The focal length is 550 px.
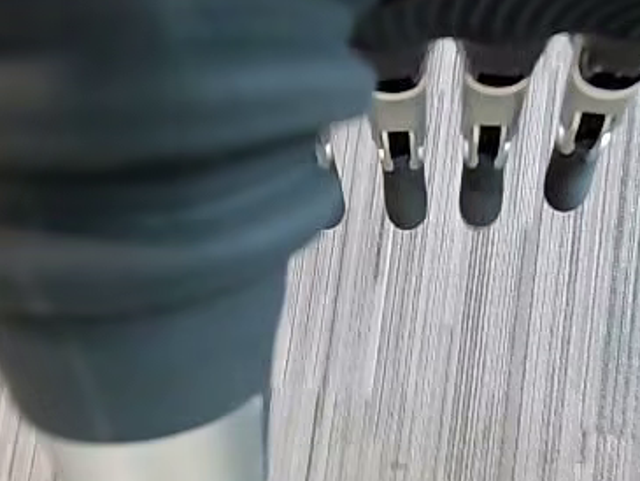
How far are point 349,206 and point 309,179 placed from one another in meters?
0.763

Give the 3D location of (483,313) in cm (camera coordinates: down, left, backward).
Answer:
(8.8, -20.1, -65.6)

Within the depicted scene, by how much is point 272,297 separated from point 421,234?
68.9 cm

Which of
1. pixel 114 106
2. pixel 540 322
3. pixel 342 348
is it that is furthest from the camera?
pixel 342 348

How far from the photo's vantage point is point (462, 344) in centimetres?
65.9

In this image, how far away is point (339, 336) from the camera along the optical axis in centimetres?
76.7

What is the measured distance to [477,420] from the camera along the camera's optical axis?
620mm

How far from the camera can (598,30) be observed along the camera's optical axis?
0.260ft

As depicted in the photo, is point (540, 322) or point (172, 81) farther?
point (540, 322)

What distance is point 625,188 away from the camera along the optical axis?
1.993ft

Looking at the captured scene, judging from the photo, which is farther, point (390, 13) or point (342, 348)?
point (342, 348)

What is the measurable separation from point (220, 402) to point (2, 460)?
53.61 inches

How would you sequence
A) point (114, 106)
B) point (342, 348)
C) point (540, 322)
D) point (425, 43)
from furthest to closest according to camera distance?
point (342, 348)
point (540, 322)
point (425, 43)
point (114, 106)

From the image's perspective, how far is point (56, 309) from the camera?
4.9cm

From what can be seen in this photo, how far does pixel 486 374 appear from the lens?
63.1 centimetres

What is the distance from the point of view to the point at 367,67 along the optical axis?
0.066 metres

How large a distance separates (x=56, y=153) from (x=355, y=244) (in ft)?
2.479

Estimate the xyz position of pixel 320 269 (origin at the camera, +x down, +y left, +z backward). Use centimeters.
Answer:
(4.4, -0.2, -82.1)

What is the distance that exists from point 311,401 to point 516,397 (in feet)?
0.961

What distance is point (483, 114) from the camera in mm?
151

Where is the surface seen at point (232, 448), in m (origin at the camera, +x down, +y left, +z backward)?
(0.024, 0.010, -0.063)

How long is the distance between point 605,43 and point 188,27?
7.2 cm

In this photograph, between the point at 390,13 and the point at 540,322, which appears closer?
the point at 390,13
